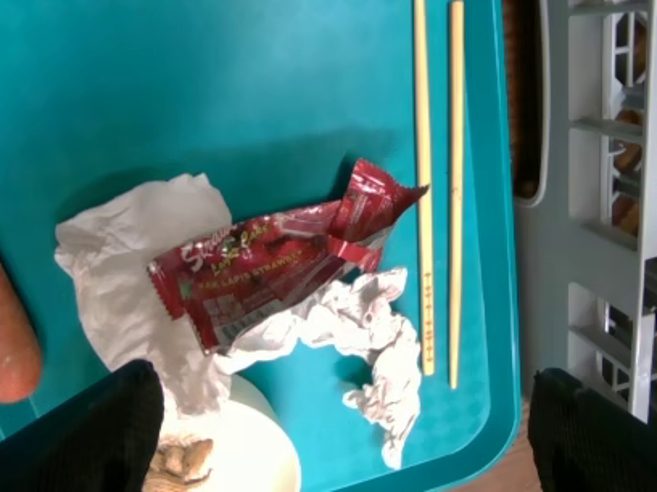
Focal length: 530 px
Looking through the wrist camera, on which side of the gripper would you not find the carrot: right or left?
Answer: Right
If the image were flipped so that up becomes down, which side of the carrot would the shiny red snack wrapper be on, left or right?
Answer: Right
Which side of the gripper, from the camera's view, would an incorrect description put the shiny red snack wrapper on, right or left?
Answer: Right
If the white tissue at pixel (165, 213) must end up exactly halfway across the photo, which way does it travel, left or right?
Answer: Right
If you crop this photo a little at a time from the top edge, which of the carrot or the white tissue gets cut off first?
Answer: The white tissue
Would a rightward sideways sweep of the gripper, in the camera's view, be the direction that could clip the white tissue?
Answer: No
